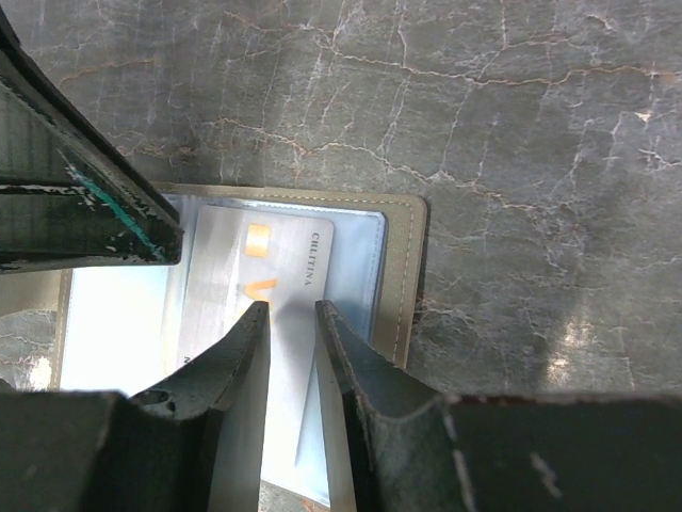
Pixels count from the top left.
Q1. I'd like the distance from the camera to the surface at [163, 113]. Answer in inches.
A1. 7.3 inches from the camera.

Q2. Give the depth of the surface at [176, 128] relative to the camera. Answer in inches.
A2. The surface at [176, 128] sits about 7.2 inches away.

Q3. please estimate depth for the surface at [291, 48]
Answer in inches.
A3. 6.6 inches from the camera.

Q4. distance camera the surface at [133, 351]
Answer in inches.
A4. About 7.0 inches.

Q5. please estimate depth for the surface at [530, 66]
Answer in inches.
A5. It's 5.5 inches away.

